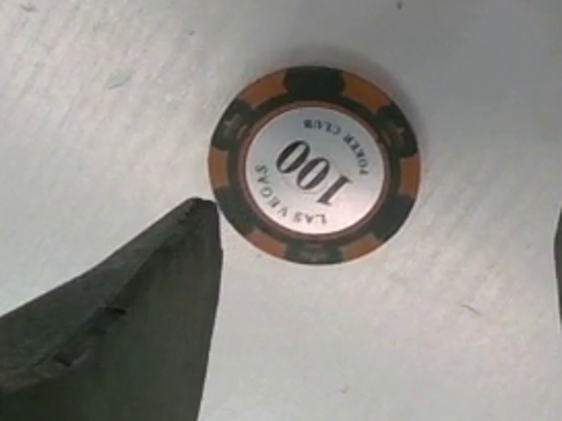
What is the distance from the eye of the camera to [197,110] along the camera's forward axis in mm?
169

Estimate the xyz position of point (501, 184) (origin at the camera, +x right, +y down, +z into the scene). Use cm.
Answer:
(4.2, -0.5, 16.7)

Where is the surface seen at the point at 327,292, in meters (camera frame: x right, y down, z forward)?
(0.010, 0.016, 0.183)

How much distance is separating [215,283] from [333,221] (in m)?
0.035

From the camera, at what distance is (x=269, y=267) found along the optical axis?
18.2 centimetres

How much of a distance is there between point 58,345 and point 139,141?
8.8cm

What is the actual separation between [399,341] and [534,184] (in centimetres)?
4.4

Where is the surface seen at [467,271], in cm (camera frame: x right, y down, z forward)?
(3.7, 1.2, 17.6)

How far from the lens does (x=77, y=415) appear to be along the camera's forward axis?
86mm

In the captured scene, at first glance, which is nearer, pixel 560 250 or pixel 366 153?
pixel 560 250

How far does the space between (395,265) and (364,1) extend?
0.176 ft

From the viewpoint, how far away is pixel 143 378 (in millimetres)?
107

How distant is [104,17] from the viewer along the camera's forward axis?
0.164 m

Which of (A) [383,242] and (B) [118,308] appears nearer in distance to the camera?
(B) [118,308]

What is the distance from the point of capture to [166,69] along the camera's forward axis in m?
0.166

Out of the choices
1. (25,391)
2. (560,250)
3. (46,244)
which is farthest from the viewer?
(46,244)

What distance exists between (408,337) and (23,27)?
0.315 feet

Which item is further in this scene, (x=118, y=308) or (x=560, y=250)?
(x=560, y=250)

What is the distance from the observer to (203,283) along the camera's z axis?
13.9 cm

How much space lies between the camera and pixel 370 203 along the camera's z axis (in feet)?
0.564

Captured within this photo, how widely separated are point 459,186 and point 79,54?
75 millimetres

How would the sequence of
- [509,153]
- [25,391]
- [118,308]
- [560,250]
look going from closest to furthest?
[25,391], [118,308], [560,250], [509,153]

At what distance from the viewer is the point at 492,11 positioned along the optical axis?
0.500 feet
